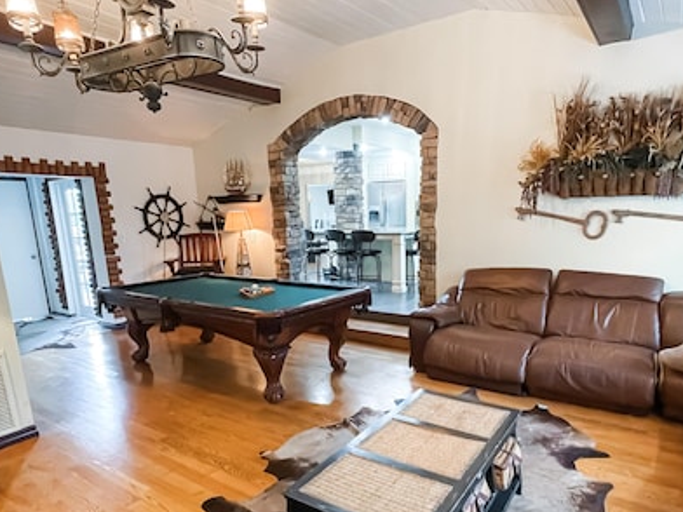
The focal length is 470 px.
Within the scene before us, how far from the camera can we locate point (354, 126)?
804 cm

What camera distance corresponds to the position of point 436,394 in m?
2.30

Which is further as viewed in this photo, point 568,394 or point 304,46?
point 304,46

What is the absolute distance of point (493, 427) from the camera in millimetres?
1897

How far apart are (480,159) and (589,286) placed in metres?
1.57

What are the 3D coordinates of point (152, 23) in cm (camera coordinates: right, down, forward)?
(-96, -117, 267)

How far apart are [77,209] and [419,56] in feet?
16.8

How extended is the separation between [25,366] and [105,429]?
2.12m

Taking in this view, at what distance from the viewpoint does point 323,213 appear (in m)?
10.5

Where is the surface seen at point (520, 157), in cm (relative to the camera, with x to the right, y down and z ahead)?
(161, -86, 432)

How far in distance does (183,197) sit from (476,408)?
6129mm

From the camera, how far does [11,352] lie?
2950mm

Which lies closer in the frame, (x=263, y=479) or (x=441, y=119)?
(x=263, y=479)

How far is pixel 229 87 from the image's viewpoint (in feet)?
18.1

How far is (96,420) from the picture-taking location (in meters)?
3.25

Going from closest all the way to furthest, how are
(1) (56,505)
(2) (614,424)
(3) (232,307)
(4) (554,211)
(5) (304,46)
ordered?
(1) (56,505) → (2) (614,424) → (3) (232,307) → (4) (554,211) → (5) (304,46)

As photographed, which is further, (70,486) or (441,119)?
(441,119)

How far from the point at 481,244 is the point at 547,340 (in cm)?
135

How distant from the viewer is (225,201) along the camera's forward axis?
21.7 ft

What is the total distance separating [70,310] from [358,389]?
5.53 meters

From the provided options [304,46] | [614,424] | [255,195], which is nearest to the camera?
[614,424]

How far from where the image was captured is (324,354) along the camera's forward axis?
4.57 m

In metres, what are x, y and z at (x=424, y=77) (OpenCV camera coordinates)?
(0.82, -1.70, 4.83)
